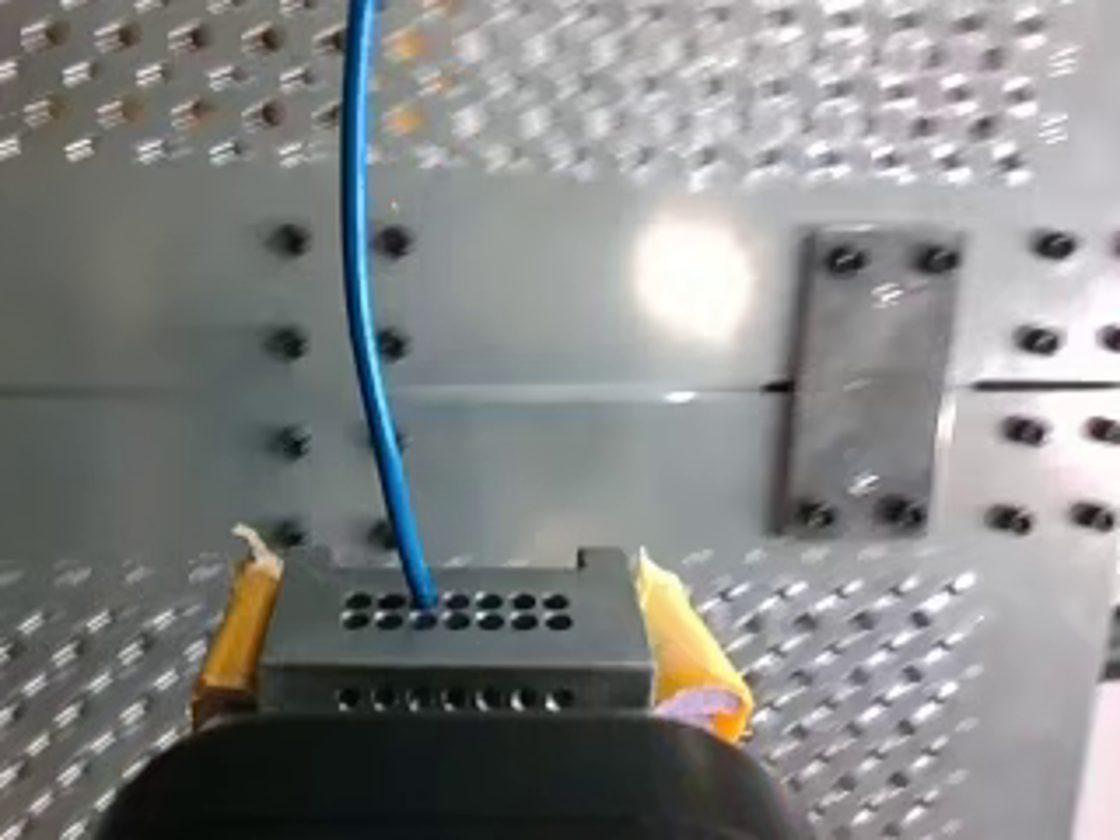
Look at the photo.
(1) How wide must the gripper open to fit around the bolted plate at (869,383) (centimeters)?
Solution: ~5.1 cm
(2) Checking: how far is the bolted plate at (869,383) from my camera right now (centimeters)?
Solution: ~33.7 cm
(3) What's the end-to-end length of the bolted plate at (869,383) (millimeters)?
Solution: ~98 mm
